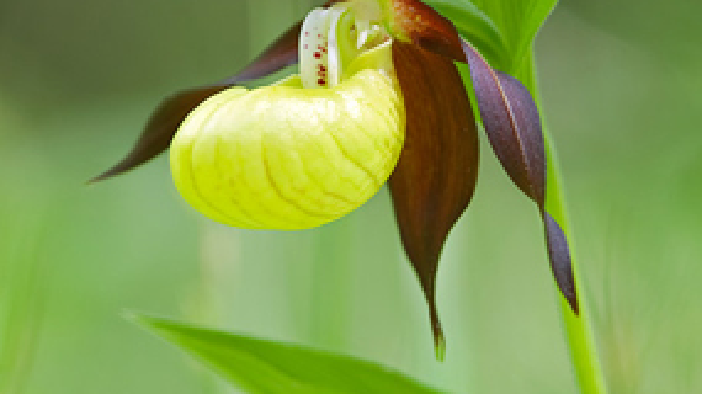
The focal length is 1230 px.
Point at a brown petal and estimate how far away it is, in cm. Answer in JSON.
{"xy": [432, 163], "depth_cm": 18.4}
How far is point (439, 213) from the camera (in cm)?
18.3
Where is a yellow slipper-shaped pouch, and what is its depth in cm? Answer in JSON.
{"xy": [291, 151], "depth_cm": 16.1}
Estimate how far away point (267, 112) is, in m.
0.163
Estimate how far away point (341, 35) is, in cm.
18.2
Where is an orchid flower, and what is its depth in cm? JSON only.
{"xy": [341, 62], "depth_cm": 18.2}
